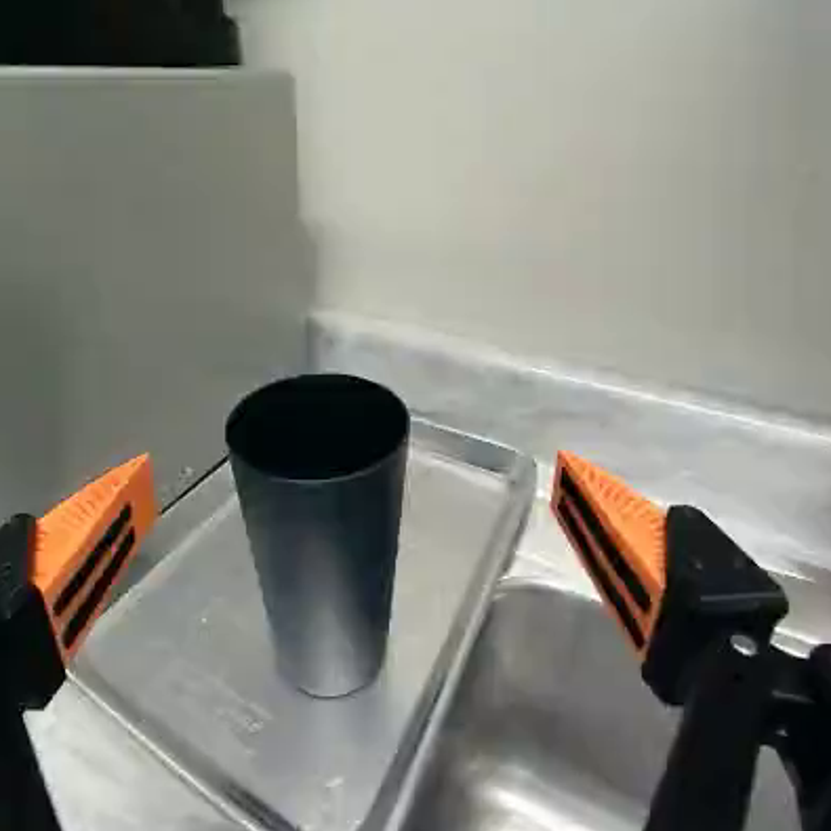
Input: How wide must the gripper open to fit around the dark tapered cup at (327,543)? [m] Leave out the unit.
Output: 0.073
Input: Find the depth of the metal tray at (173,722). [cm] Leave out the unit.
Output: 27.5
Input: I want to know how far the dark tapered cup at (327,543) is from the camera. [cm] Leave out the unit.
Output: 22.3
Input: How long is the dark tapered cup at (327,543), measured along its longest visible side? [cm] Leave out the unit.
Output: 18.2
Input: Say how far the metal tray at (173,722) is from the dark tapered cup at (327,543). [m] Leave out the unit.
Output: 0.156
